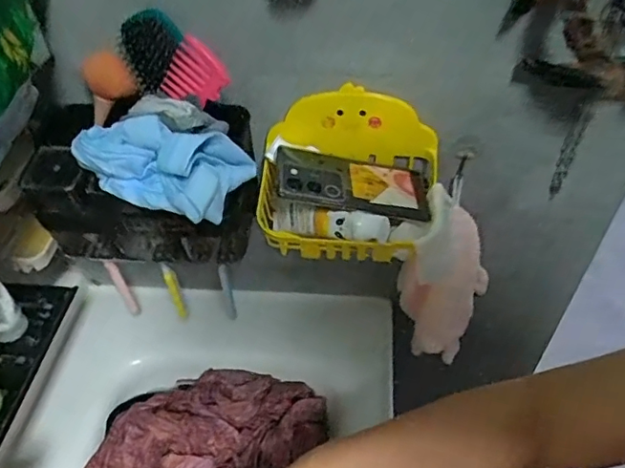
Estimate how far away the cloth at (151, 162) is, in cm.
49.3
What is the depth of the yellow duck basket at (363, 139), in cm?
57.5
